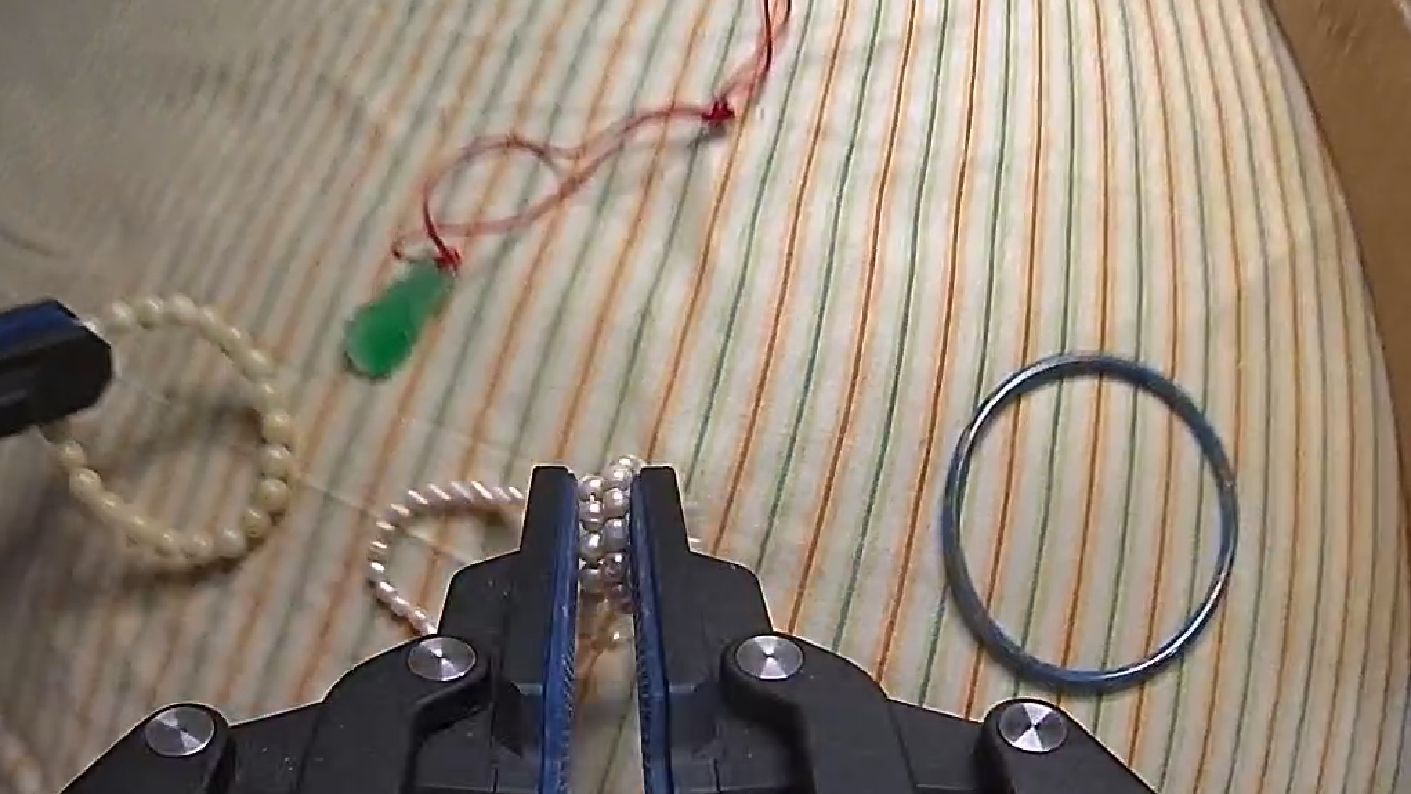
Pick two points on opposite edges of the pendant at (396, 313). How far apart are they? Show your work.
Actual size ≈ 3.3 cm
Edges: (354, 375), (433, 260)
Size in the image = √((433 − 354)² + (375 − 260)²) = 140 px
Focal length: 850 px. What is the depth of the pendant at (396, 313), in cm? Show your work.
Depth = focal length × actual size / size in the image = 850 × 3.3 / 140 = 20.0 cm
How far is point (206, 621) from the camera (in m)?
0.167
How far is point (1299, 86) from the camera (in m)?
0.187
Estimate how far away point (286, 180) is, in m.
0.220
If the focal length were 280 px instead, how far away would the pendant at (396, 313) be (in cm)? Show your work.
Depth = focal length × actual size / size in the image = 280 × 3.3 / 140 = 6.6 cm
